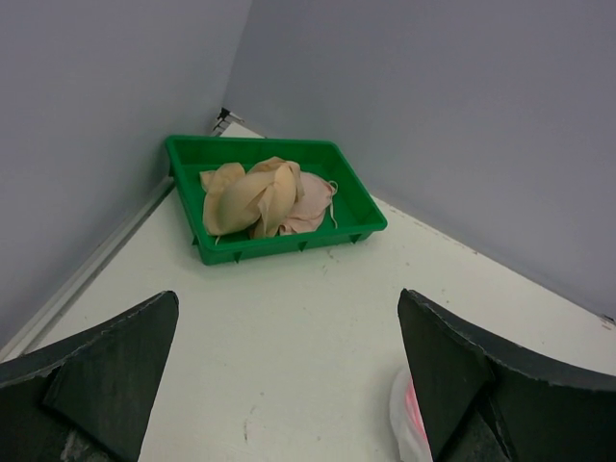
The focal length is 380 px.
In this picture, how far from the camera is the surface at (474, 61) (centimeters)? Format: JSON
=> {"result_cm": 68.8}
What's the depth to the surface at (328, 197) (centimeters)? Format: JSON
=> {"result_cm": 75.7}
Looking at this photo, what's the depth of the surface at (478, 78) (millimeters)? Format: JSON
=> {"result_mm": 704}
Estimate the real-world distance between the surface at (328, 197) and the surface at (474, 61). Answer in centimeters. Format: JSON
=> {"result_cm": 37.0}
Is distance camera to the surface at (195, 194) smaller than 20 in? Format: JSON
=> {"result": false}
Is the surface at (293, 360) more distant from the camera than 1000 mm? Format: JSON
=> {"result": false}
